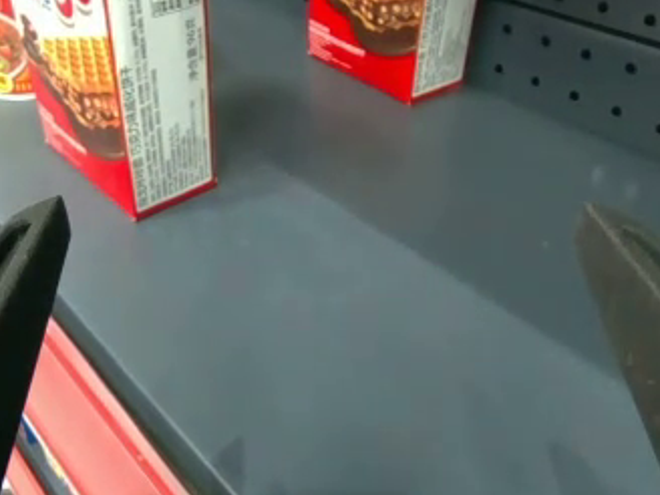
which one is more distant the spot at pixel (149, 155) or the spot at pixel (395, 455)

the spot at pixel (149, 155)

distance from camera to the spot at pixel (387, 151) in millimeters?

331 mm

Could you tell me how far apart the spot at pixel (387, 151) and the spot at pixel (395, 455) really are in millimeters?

170 mm

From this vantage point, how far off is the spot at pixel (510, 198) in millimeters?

306 mm

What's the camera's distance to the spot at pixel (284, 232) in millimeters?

278 mm

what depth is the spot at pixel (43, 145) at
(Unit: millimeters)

321 mm

